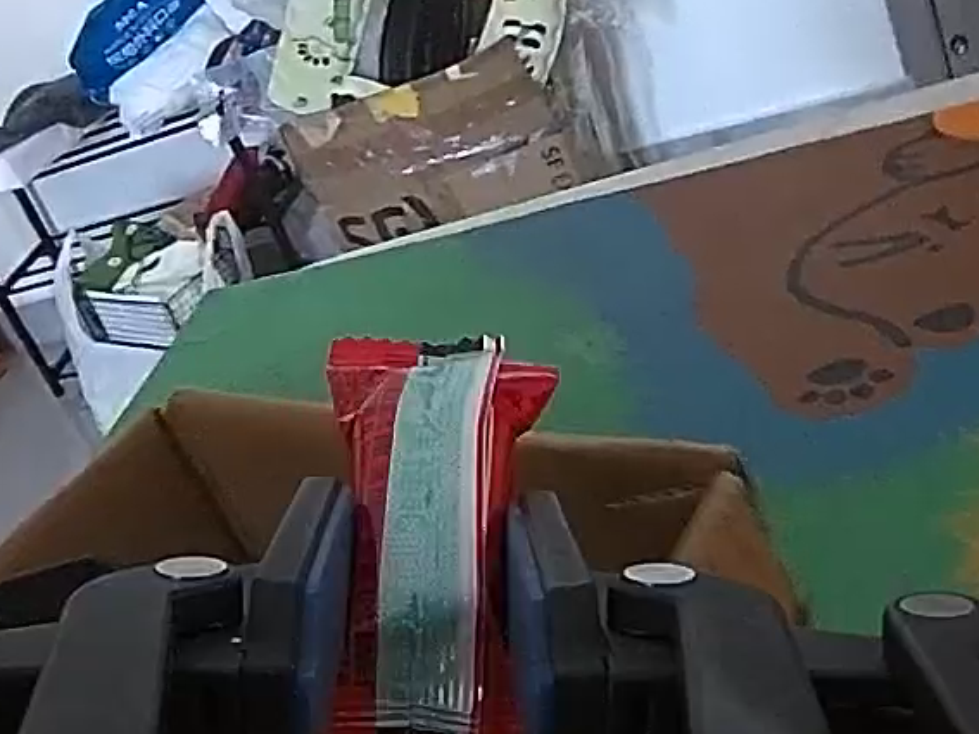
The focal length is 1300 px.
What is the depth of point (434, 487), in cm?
12.7
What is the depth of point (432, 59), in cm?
174.3
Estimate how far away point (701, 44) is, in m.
1.931
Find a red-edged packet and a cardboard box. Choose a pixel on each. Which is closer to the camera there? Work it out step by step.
Red-edged packet: pixel (432, 420), depth ≈ 13.3 cm
Cardboard box: pixel (470, 139), depth ≈ 173.0 cm
Compare the depths: 13.3 < 173.0
Closer: red-edged packet
